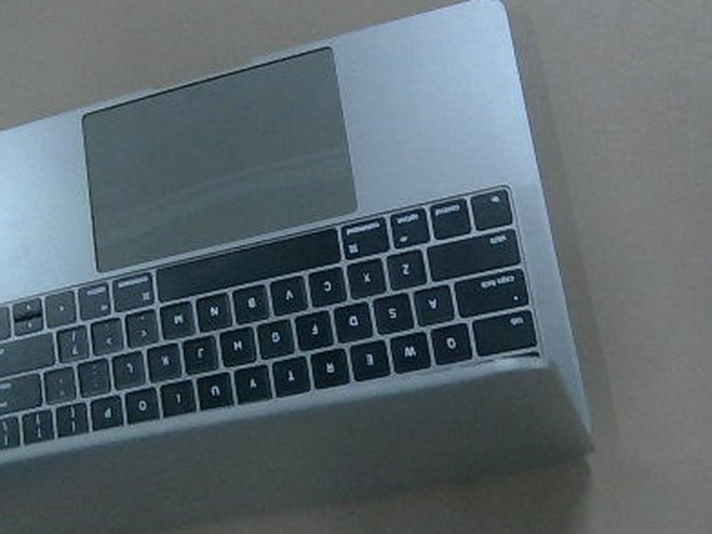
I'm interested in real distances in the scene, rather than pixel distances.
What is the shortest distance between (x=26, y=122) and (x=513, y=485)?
319mm

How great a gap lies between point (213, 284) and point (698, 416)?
0.23 metres

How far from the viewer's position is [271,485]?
0.946 ft

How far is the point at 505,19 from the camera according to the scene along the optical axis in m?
0.39

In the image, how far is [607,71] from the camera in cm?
38.1

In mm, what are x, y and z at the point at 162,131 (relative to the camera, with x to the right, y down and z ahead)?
(-96, -67, 433)

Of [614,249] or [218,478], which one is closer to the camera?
[218,478]

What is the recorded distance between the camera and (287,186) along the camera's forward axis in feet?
1.33

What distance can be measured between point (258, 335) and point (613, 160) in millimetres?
180

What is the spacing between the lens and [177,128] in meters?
0.43

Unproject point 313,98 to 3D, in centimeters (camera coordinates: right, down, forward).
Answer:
(-2.0, -8.0, 41.2)

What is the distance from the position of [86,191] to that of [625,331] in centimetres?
27.3

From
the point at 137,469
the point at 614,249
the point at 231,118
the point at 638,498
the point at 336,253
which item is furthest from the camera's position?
the point at 231,118

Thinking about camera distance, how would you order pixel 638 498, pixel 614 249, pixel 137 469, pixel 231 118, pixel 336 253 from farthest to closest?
1. pixel 231 118
2. pixel 336 253
3. pixel 614 249
4. pixel 638 498
5. pixel 137 469

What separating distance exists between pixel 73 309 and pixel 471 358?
20.0 centimetres

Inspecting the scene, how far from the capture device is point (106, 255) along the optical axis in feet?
1.41

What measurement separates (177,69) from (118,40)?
0.04 meters

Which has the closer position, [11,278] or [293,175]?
[293,175]

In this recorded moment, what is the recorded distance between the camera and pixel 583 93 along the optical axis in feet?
1.25

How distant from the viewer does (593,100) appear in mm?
380

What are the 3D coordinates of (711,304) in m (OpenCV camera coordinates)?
(0.151, 0.016, 0.347)

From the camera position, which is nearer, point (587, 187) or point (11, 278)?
point (587, 187)

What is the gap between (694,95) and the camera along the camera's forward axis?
1.204ft
